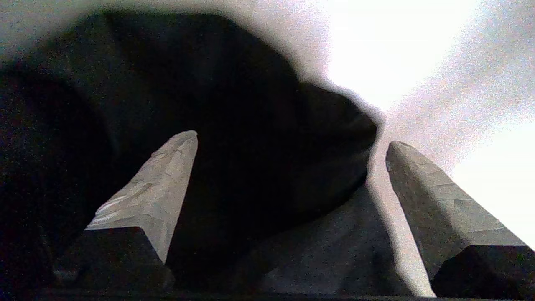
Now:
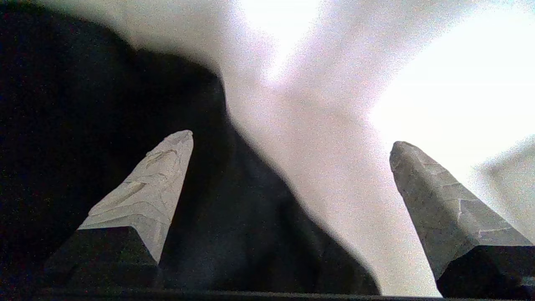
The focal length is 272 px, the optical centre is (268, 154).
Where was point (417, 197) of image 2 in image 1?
on the gripper
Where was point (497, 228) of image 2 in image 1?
on the gripper
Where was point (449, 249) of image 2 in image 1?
on the gripper
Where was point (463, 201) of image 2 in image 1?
on the gripper
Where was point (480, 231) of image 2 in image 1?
on the gripper
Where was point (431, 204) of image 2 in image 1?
on the gripper
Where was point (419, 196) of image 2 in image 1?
on the gripper
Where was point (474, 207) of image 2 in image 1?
on the gripper
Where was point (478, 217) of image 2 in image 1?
on the gripper
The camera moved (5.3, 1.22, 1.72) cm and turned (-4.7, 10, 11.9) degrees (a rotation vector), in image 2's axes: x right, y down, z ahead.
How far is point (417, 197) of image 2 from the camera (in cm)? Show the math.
Same point in image 1: it moves with the camera, so can't triangulate
Estimated depth: about 9.9 cm
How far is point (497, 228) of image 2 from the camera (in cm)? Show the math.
Same point in image 1: it moves with the camera, so can't triangulate
Estimated depth: about 7.6 cm
